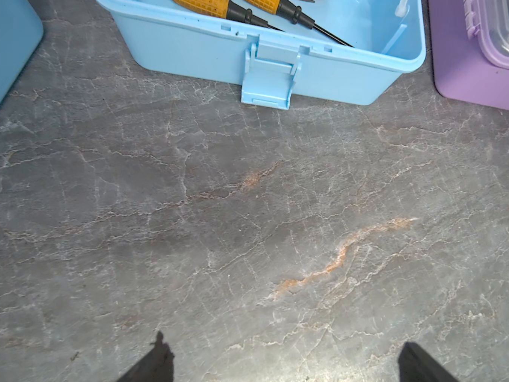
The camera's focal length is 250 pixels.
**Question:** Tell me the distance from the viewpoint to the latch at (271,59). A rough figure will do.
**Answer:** Somewhere near 22 centimeters.

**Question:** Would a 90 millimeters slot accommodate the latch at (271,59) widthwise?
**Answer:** yep

